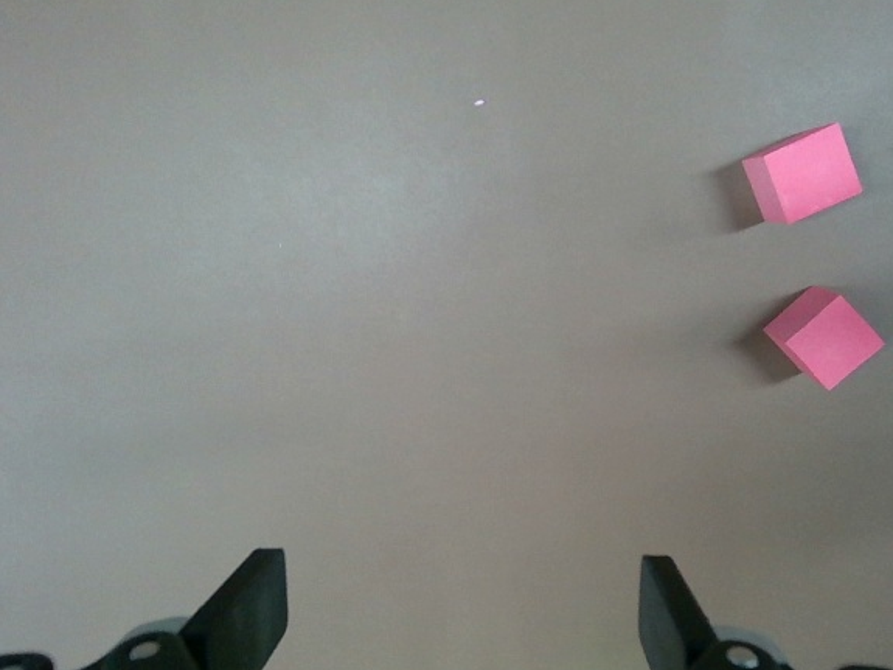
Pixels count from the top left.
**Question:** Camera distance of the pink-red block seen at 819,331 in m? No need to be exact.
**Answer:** 0.51

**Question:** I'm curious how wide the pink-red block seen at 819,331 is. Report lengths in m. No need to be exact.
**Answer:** 0.08

